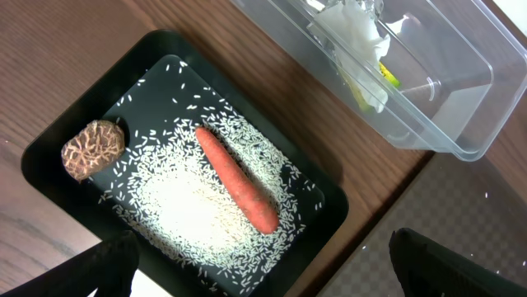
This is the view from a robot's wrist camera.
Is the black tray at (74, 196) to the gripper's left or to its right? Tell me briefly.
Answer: For the black tray at (74, 196), it's left.
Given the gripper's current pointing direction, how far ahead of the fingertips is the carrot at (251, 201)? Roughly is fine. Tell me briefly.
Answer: About 15 cm, forward only.
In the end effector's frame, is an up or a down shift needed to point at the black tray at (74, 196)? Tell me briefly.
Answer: Go down.
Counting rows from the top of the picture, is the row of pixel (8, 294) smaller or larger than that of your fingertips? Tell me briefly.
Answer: The row number is larger for pixel (8, 294).
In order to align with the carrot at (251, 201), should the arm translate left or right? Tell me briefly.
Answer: Left, no doubt.
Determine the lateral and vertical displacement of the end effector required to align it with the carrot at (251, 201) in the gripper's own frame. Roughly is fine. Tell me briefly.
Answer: Move the gripper 1 cm left and 10 cm down.
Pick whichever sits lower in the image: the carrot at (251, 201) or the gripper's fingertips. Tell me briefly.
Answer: The gripper's fingertips are lower in the image.
